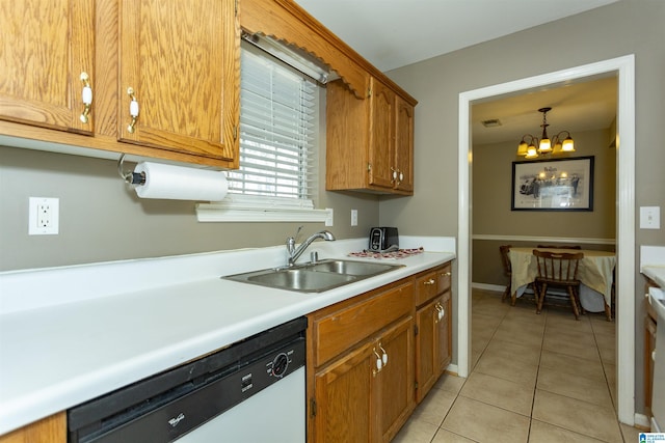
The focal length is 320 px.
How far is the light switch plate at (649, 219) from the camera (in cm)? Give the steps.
Endpoints: (650, 206), (650, 229)
Real span ~ 12.6 cm
Span in the image = 229 - 206 = 23 px
Depth = focal length * real span / span in the image = 320 * 12.6 / 23 = 175.3 cm
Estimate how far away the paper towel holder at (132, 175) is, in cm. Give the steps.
Endpoints: (118, 160), (144, 184)
Real span ~ 11.7 cm
Span in the image = sqrt((144 - 118)**2 + (184 - 160)**2) = 35 px
Depth = focal length * real span / span in the image = 320 * 11.7 / 35 = 107.0 cm
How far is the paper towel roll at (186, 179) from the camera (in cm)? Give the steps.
Endpoints: (132, 184), (228, 189)
Real span ~ 33.0 cm
Span in the image = sqrt((228 - 132)**2 + (189 - 184)**2) = 96 px
Depth = focal length * real span / span in the image = 320 * 33.0 / 96 = 110.0 cm
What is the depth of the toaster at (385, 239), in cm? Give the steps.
Endpoints: (368, 239), (398, 239)
Real span ~ 22.9 cm
Span in the image = 398 - 368 = 30 px
Depth = focal length * real span / span in the image = 320 * 22.9 / 30 = 244.3 cm
